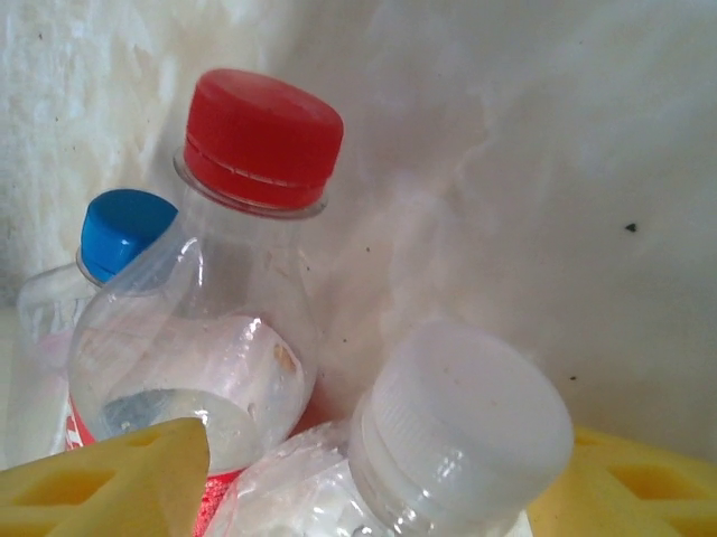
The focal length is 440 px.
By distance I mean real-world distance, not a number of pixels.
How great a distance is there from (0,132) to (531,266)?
0.359 meters

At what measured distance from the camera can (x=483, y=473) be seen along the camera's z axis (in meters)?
0.073

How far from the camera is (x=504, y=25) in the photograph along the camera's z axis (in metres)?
0.088

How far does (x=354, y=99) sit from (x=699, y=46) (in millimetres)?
72

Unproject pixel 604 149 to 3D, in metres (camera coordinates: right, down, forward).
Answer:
(0.046, -0.023, 0.082)

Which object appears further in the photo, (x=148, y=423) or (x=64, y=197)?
(x=64, y=197)

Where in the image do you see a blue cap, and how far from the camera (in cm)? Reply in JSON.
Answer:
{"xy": [123, 229], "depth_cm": 13.4}

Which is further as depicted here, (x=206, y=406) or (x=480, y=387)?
(x=206, y=406)

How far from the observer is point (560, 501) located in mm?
75

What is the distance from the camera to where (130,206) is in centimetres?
14.0

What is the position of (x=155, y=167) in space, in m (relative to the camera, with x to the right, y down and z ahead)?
(-0.085, -0.044, 0.182)

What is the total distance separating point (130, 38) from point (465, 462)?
0.641 feet

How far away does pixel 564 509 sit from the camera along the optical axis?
74 millimetres

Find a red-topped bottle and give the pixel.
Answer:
[224, 336]

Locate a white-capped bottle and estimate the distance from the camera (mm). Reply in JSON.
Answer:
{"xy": [459, 414], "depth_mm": 77}

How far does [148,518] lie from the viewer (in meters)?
0.069

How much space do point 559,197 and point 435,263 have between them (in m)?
0.033

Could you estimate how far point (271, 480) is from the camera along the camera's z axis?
0.356 ft

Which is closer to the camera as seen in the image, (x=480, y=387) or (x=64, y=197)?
(x=480, y=387)

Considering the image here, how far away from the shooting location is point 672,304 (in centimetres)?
8.0
